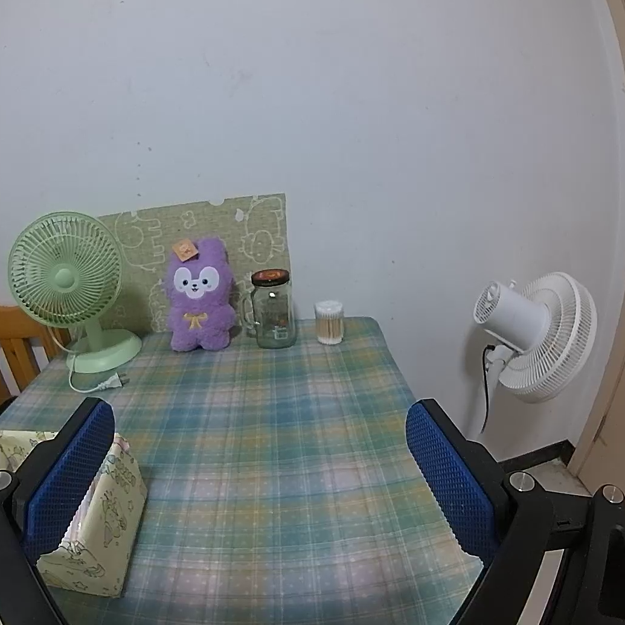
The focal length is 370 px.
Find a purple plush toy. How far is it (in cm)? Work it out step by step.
Location: (196, 284)
Edges: (197, 240), (202, 347)
Apparent size = sqrt((202 - 197)^2 + (347 - 240)^2) = 107 px
Real size: about 21.6 cm
Depth = focal length * real size / apparent size = 370 * 21.6 / 107 = 74.7 cm
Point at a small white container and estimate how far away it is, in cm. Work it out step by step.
Location: (330, 309)
Edges: (329, 301), (329, 344)
Apparent size = 344 - 301 = 43 px
Real size: about 8.3 cm
Depth = focal length * real size / apparent size = 370 * 8.3 / 43 = 71.4 cm
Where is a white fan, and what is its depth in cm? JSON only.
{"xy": [545, 325], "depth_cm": 58.8}
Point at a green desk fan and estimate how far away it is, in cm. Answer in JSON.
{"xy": [66, 262], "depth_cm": 57.6}
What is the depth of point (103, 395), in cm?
60.3
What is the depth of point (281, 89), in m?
0.654
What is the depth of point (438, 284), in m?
0.784
